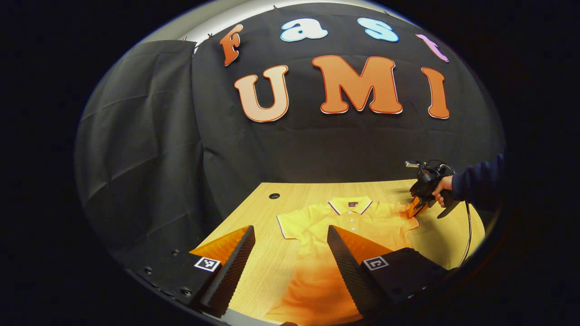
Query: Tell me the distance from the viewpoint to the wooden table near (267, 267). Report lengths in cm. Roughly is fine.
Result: 32 cm from the camera.
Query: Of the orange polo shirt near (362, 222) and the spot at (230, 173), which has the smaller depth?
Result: The orange polo shirt near (362, 222) is the nearer one.
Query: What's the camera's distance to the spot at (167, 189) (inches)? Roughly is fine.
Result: The depth is 23 in.
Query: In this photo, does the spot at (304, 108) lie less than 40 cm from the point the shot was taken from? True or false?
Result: False.
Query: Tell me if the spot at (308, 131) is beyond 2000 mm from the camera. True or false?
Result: False.
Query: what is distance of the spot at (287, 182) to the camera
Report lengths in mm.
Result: I'd say 870 mm.
